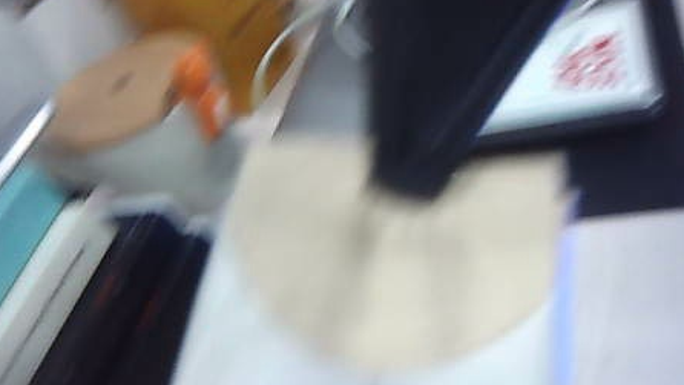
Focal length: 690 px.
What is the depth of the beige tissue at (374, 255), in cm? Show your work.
Actual size ≈ 4.4 cm
Edges: (226, 245), (553, 269)
Size in the image = √((553 − 226)² + (269 − 245)²) = 328 px
Depth = focal length × actual size / size in the image = 690 × 4.4 / 328 = 9.3 cm
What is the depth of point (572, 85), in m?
0.389
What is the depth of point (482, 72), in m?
0.104
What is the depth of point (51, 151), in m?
0.403
